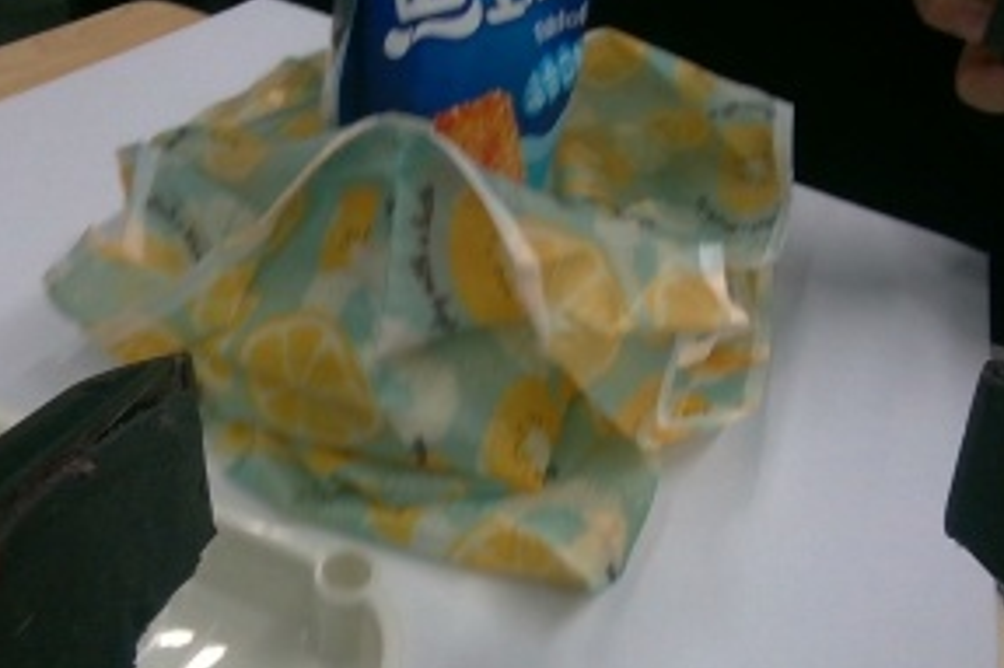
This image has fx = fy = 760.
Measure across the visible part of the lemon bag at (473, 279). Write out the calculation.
Physical size ≈ 25.1 cm
Edge pixels: (124, 176), (765, 366)
Size in the image = √((765 − 124)² + (366 − 176)²) = 669 px
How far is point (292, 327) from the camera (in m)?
0.214
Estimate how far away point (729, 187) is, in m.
0.354
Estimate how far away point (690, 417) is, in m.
0.263
